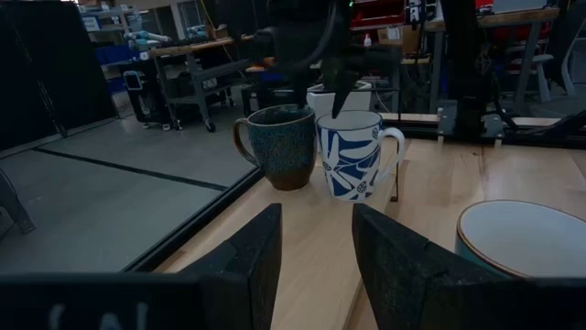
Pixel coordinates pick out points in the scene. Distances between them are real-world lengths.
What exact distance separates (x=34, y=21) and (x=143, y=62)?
1.412m

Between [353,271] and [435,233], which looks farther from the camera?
[435,233]

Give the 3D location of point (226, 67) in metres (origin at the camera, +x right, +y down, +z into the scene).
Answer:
(-0.834, -1.229, 3.618)

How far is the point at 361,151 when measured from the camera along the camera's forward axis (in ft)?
1.219

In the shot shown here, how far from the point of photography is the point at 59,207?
235.3 cm

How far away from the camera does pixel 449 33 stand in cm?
52.9

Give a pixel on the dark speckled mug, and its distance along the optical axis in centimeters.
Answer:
(281, 146), 40.6 centimeters

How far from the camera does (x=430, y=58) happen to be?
7.989 ft

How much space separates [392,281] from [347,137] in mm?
300

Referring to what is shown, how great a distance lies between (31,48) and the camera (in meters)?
3.606

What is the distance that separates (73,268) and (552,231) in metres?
2.124

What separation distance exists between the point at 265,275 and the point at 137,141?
4027 mm

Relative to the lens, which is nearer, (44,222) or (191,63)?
(44,222)

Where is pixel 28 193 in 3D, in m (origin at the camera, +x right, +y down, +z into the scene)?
(-2.409, 0.234, 2.657)

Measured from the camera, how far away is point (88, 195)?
247.1 centimetres

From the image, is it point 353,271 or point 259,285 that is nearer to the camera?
point 259,285

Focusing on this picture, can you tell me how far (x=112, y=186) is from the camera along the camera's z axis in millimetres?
2577

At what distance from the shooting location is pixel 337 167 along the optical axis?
39.3 cm
